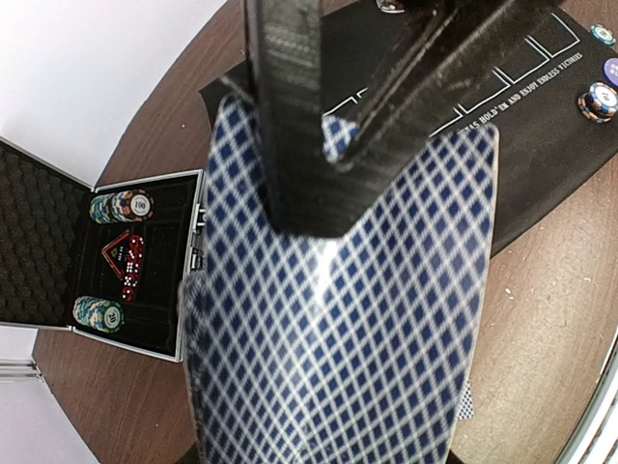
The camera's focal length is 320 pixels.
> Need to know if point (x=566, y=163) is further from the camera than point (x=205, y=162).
No
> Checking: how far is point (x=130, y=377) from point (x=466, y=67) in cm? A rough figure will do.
44 cm
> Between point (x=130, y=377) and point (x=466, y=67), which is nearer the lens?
Point (x=466, y=67)
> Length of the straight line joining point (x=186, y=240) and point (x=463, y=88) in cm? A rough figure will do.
31 cm
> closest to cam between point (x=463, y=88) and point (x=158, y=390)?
Point (x=463, y=88)
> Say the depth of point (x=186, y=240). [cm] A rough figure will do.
32 cm
